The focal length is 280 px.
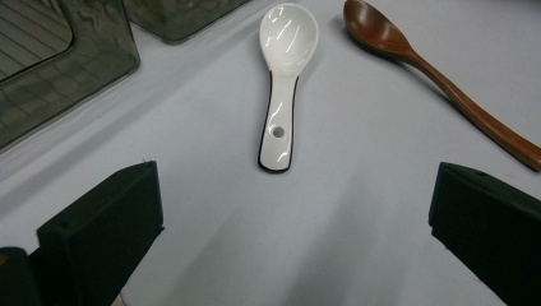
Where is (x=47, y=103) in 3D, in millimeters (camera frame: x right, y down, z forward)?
(-114, -25, 141)

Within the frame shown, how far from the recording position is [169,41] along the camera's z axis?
0.641 ft

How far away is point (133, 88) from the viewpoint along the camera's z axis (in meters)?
0.169

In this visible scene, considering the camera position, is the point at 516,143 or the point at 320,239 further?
the point at 516,143

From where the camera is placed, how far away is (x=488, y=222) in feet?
0.220

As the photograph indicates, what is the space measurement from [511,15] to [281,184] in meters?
0.335

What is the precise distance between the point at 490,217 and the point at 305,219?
0.255 feet

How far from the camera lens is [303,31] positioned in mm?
199

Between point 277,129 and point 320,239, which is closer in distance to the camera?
point 320,239

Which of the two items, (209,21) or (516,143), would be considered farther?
(209,21)

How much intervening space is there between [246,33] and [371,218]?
0.541 feet

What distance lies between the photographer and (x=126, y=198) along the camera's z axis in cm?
6.8

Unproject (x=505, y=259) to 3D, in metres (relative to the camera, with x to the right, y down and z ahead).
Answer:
(0.054, 0.025, 0.063)

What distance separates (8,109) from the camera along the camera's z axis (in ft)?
0.417

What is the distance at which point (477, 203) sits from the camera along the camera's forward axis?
6.9 cm

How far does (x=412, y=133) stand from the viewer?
17.5 centimetres

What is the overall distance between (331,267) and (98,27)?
0.542 feet
